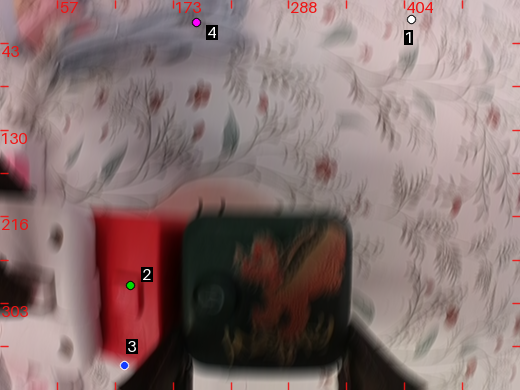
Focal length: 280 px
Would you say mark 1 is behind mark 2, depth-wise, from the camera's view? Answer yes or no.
yes
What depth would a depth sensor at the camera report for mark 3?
16.6 centimeters
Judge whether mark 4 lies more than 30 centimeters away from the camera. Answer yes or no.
no
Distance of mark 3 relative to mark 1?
37.6 centimeters
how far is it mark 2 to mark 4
15.6 centimeters
